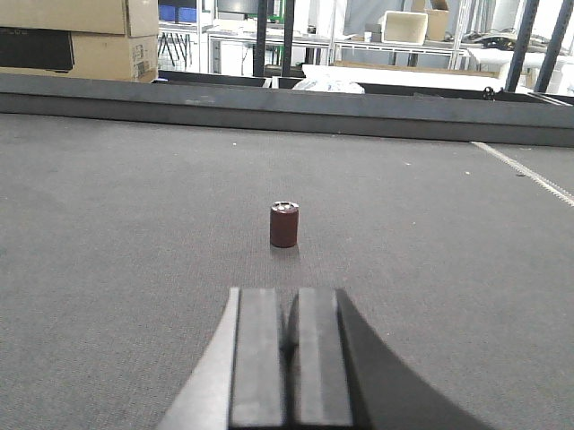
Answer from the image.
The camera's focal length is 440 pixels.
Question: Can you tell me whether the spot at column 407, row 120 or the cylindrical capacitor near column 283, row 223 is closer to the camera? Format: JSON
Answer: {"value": "cylindrical capacitor near column 283, row 223"}

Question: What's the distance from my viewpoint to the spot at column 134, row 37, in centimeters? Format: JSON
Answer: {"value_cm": 90.1}

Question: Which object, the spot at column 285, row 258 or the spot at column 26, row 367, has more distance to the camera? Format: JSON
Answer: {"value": "spot at column 285, row 258"}

